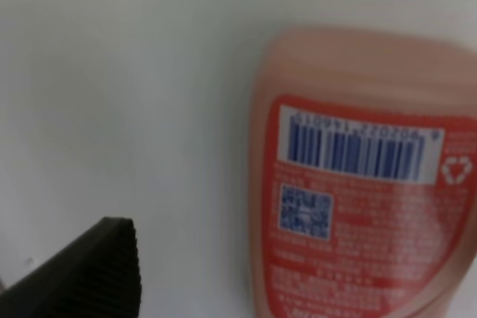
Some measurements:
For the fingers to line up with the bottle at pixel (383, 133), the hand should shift 0.6 inches to the right.
